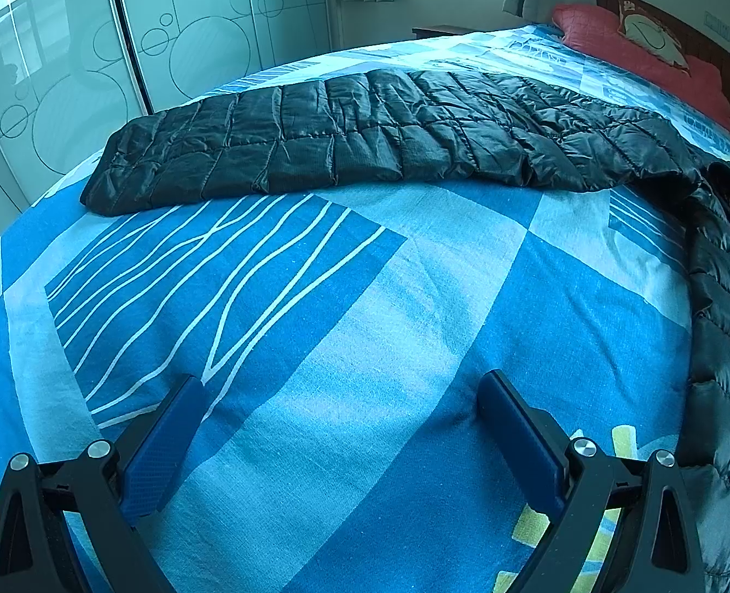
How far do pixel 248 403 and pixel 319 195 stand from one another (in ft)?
0.339

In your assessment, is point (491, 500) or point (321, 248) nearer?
point (491, 500)

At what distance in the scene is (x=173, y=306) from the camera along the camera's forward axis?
118 mm

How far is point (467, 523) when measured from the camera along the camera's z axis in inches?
2.97

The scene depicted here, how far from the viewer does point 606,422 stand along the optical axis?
0.087 m

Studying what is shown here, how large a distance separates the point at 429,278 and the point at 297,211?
0.225 feet

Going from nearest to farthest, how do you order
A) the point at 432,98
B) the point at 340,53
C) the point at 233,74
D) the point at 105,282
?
the point at 105,282 < the point at 432,98 < the point at 340,53 < the point at 233,74

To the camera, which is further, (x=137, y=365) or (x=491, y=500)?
(x=137, y=365)

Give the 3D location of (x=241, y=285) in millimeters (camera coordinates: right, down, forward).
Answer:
(-48, -4, 124)

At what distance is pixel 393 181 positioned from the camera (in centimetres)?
15.8

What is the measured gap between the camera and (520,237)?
0.140 m

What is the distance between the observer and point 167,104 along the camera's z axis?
1235 mm

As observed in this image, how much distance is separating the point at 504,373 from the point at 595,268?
7.6cm

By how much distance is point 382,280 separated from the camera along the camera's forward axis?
125 mm

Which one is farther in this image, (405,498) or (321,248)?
(321,248)

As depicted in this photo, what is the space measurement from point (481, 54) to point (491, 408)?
58.8cm

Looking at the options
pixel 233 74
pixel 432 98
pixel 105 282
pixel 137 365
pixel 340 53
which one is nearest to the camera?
pixel 137 365

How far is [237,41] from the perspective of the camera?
4.314 feet

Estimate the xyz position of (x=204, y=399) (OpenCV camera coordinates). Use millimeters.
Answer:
(-52, 34, 97)

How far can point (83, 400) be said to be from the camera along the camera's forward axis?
0.091 meters

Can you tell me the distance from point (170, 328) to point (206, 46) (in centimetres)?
183.3

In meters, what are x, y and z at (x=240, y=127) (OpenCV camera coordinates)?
(-0.080, -0.110, 0.186)
